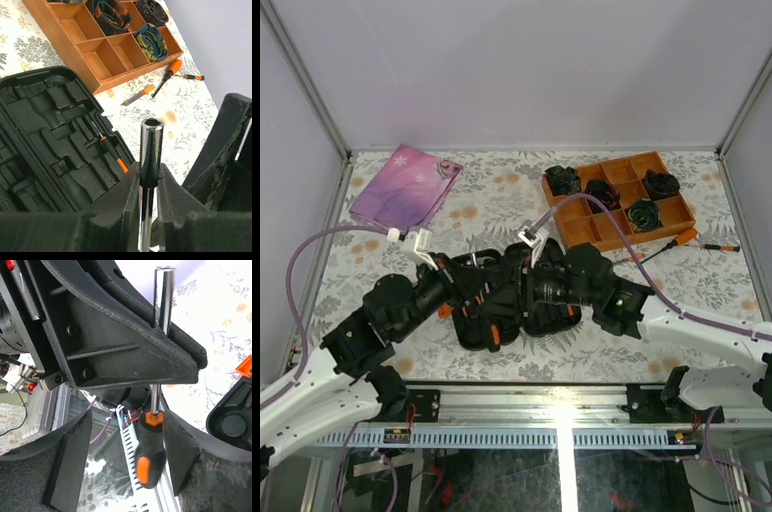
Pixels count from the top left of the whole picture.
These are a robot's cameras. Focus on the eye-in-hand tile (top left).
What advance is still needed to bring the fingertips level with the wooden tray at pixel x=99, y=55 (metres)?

That'd be 0.390 metres.

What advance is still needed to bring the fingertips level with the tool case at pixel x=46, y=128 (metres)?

That'd be 0.166 metres.

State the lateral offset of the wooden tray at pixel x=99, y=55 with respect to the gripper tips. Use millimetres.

114 millimetres to the left.

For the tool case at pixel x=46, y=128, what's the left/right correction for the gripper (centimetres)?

It's 15.8 centimetres to the left.

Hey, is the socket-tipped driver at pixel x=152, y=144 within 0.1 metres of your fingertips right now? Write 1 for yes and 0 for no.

1

